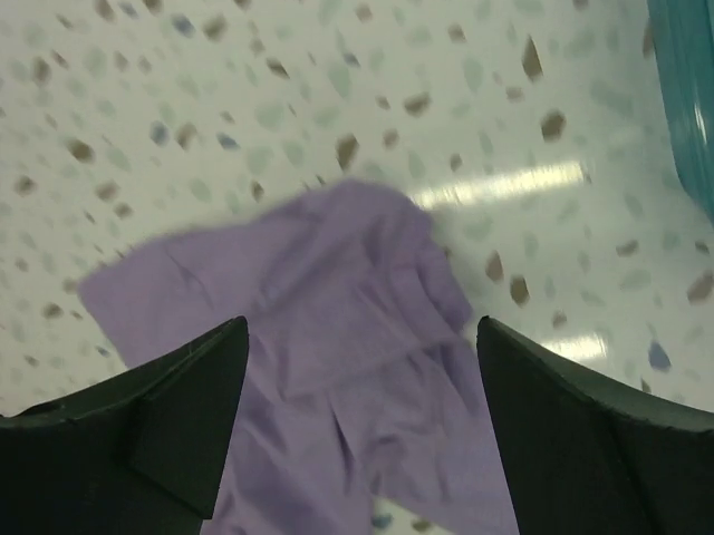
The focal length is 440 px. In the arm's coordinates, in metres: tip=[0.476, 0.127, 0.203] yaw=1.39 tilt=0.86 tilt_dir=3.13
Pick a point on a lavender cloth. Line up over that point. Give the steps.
Lavender cloth: pixel (363, 401)
Where the gripper would land: (409, 291)
Gap right in the image: about -0.037 m
Gap up in the image: about -0.087 m
Image right, in the arm's axes = (cos(yaw), sin(yaw)) = (cos(1.39), sin(1.39)) = (0.180, 0.984)
Image up, in the arm's axes = (-sin(yaw), cos(yaw)) = (-0.984, 0.180)
Move = gap right * image right + gap up * image up = -0.037 * (0.180, 0.984) + (-0.087) * (-0.984, 0.180) = (0.079, -0.052) m
Target = tip + move = (0.476, 0.127) + (0.079, -0.052) = (0.555, 0.075) m
Length of the move = sqrt(0.079^2 + (-0.052)^2) = 0.095 m
Lined up before moving (within 0.02 m)? 0.095 >= 0.02, so no
